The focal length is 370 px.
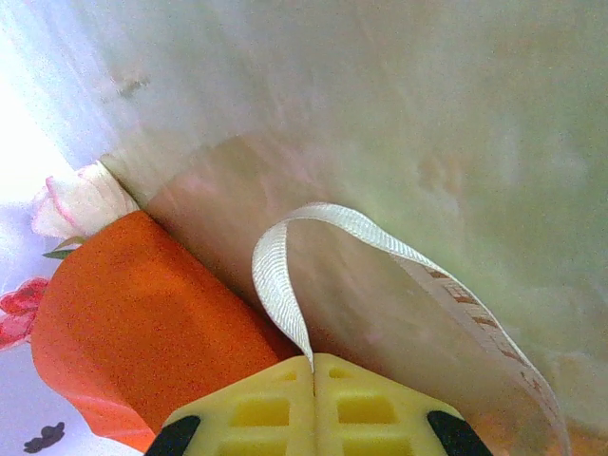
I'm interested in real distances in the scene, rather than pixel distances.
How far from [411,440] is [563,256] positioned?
40mm

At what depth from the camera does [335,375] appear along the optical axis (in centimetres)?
8.1

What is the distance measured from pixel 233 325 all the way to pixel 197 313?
0.058 feet

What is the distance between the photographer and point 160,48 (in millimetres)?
106

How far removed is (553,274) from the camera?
0.066 meters

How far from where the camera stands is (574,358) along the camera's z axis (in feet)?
0.252

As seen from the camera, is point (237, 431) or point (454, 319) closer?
point (237, 431)

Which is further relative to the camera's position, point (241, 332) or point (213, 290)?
point (213, 290)

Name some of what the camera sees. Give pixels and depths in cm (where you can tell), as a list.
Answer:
- cream bloom (81, 201): 22.3 cm
- ribbon strip (286, 275)
- paper (143, 324): 16.1 cm

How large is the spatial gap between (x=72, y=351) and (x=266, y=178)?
11.5cm

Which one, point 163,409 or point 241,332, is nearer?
point 163,409

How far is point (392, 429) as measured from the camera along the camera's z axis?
0.059 metres

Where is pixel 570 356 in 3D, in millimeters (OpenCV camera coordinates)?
(56, 27, 77)

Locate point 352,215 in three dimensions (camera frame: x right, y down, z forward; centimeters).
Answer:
(1.2, -0.3, 9.5)

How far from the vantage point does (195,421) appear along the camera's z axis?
0.204 feet

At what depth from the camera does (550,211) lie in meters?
0.059

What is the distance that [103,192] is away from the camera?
232 millimetres

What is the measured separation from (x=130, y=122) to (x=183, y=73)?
7.3cm
